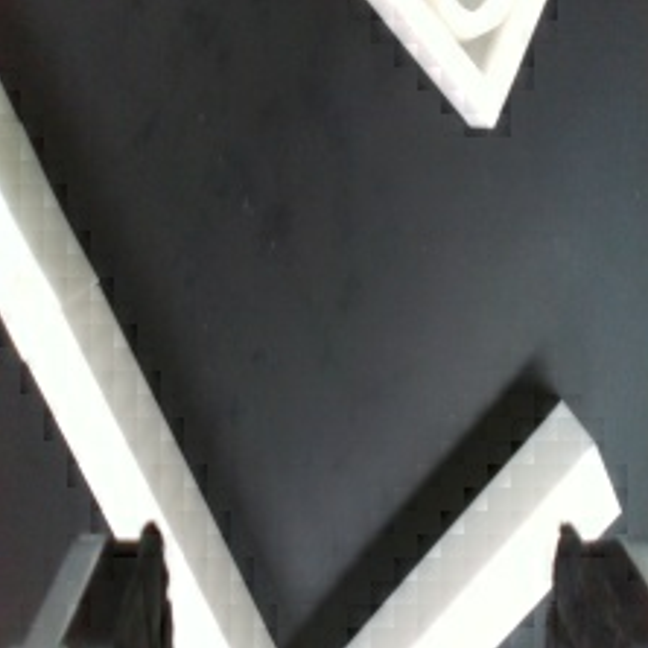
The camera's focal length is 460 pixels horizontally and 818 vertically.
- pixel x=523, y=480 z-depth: 19.6 centimeters
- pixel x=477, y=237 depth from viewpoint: 19.7 centimeters
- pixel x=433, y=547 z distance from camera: 21.6 centimeters
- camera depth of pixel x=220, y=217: 20.1 centimeters
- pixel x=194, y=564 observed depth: 19.5 centimeters
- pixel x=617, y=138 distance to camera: 19.2 centimeters
